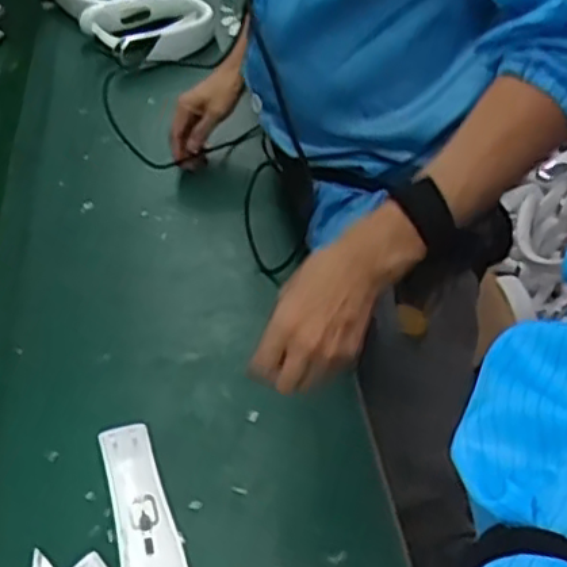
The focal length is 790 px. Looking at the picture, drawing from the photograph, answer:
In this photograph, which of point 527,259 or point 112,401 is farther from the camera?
point 527,259

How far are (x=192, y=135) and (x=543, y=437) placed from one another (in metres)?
0.830

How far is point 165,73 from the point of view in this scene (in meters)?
1.290

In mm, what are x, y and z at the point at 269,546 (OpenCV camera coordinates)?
(-11, 217, 647)

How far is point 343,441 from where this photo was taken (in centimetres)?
71.7

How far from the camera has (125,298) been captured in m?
0.895

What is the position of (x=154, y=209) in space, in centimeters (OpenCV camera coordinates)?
(-16.6, -9.6, 101.2)

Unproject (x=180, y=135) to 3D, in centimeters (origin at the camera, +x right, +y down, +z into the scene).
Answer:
(-13.7, -19.5, 104.8)

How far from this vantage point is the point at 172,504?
2.214 ft

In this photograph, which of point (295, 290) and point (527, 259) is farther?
point (527, 259)

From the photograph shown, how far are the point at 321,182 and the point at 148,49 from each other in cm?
57.3

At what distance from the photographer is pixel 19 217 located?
3.384ft

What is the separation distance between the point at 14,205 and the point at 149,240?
0.252 meters

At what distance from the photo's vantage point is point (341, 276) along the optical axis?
0.605 meters

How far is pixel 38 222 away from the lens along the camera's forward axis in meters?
1.023

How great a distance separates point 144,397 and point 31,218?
0.380 metres

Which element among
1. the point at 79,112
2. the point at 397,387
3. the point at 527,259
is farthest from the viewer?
the point at 527,259

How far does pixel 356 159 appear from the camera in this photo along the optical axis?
2.588 ft

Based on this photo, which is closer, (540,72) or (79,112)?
(540,72)

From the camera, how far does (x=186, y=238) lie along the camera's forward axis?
0.968 metres

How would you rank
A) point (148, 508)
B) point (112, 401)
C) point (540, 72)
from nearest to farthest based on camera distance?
point (540, 72) → point (148, 508) → point (112, 401)

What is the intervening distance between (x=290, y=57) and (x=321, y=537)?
444mm

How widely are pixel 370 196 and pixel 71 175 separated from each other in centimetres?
47.8
